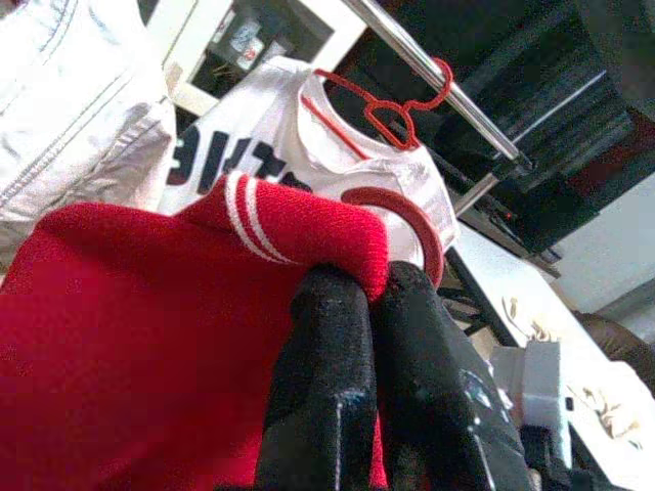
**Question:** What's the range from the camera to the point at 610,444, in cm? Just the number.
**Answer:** 78.7

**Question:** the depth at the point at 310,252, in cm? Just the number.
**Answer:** 8.1

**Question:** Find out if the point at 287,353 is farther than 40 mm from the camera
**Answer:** Yes

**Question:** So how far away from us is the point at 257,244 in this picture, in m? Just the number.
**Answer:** 0.085

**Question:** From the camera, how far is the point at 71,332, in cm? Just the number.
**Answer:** 11.9

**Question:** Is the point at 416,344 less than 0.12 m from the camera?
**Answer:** Yes

